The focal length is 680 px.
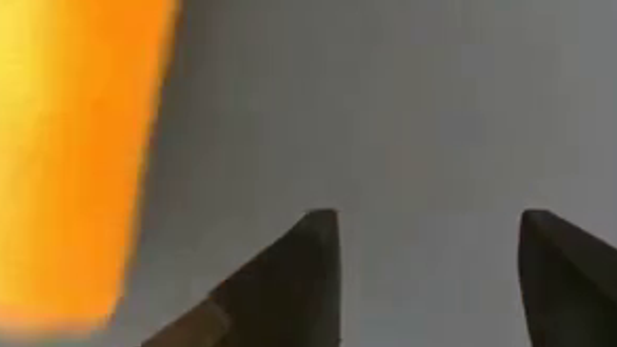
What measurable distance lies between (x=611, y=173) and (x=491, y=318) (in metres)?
0.049

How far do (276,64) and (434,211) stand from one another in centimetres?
5.4

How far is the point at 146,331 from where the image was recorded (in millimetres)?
167

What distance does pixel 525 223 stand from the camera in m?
0.101

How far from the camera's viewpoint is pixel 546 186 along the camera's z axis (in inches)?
6.78

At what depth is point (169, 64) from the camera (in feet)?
0.561

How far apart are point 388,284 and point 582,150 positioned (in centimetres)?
6.1

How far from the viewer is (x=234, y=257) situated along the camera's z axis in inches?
6.66

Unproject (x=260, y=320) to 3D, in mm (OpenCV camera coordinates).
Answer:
(-5, 15, 72)

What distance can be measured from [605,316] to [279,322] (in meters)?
0.036

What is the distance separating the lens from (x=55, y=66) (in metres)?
0.125

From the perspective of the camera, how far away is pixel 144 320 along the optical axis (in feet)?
0.549

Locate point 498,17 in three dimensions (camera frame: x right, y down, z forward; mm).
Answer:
(50, -41, 174)

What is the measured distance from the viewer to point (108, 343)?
0.167 m

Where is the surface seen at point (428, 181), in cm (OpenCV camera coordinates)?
(3.1, 0.2, 17.2)

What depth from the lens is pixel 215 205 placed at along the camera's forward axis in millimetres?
169

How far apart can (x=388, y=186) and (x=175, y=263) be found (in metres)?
0.055
